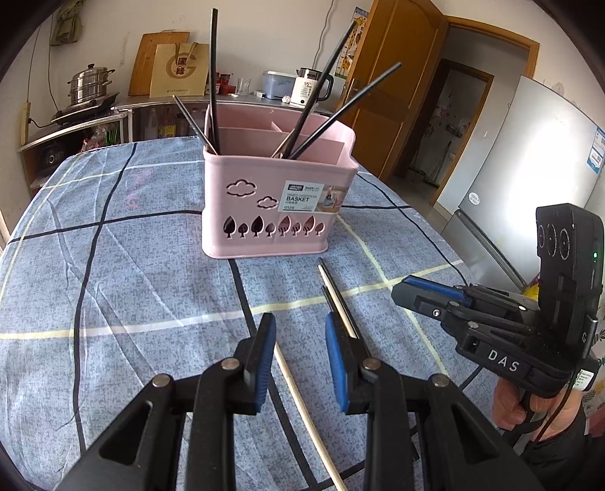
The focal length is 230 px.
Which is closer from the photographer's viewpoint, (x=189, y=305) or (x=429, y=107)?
(x=189, y=305)

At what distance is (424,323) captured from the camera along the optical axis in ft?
0.767

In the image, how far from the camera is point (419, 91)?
49.25 inches

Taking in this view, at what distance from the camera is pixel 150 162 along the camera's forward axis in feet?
1.084

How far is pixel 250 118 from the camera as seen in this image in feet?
0.716

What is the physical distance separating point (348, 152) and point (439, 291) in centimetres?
16.6

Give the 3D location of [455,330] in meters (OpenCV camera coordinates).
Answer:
(0.094, 0.043, 0.112)

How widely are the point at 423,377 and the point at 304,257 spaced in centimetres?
18.2

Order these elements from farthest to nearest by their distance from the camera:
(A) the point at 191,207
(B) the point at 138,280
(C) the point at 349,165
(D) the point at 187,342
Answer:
(A) the point at 191,207 → (C) the point at 349,165 → (B) the point at 138,280 → (D) the point at 187,342

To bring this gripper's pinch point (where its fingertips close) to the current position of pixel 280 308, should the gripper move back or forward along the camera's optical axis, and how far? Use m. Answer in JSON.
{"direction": "forward", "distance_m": 0.075}

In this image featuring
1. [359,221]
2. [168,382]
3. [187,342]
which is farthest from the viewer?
[359,221]

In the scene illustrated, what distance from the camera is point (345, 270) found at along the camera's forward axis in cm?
26.2

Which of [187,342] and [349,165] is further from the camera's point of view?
[349,165]

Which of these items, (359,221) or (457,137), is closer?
(359,221)

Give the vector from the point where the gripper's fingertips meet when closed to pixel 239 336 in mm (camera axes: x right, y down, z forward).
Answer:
(-48, 27, 47)

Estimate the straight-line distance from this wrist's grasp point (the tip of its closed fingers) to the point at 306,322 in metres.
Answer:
0.076

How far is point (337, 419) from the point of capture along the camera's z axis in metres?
0.145

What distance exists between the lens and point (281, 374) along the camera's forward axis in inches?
6.41

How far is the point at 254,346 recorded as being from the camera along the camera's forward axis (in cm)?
9.1

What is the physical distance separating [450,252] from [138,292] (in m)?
0.460

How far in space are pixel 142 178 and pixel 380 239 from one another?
382mm

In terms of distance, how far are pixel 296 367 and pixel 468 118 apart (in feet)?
13.058

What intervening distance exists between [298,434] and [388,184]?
287.4 centimetres

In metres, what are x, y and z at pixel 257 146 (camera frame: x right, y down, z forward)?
(-0.040, -0.109, 0.203)

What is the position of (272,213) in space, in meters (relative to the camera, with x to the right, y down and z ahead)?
(-0.025, -0.044, 0.218)

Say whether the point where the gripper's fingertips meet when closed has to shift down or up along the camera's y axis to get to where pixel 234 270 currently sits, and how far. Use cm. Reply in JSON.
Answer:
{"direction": "up", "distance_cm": 2.4}

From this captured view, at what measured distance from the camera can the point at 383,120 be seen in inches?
52.77
